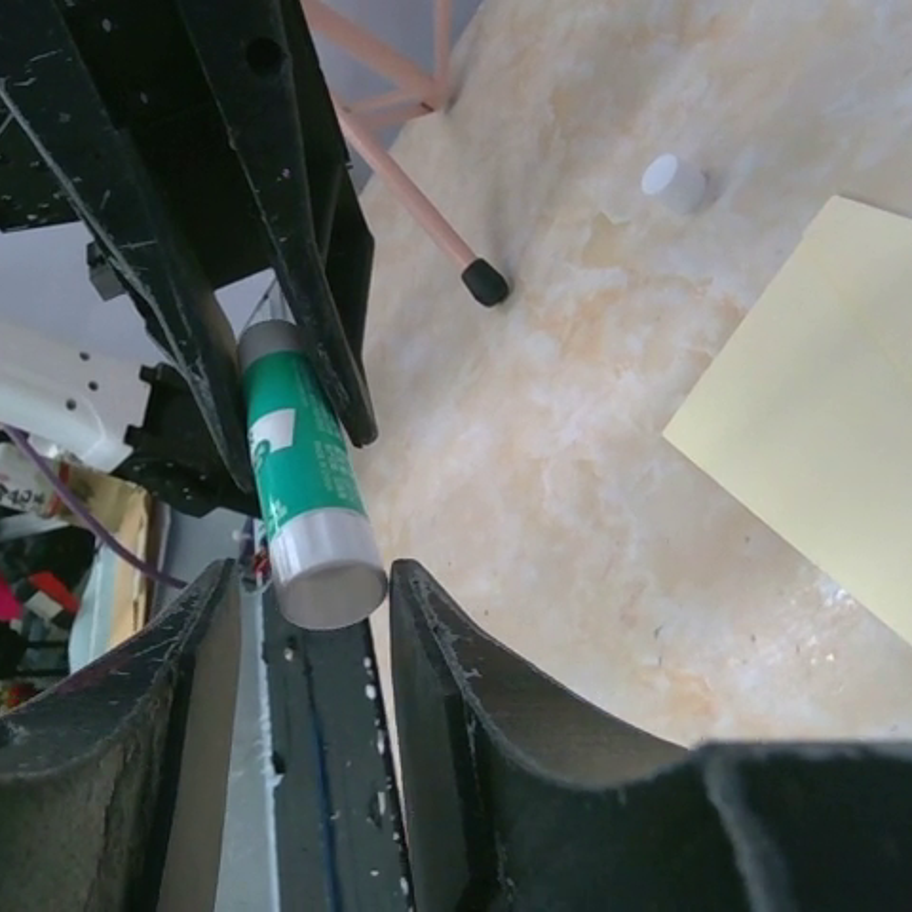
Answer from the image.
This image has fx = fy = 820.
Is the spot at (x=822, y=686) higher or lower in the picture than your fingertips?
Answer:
Lower
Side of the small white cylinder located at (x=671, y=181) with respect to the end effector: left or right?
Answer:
Right
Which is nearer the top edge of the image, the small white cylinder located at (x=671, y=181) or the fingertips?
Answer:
The small white cylinder located at (x=671, y=181)
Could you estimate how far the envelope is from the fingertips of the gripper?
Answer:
Approximately 8.6 inches
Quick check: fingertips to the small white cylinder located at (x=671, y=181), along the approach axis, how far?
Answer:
Approximately 9.7 inches
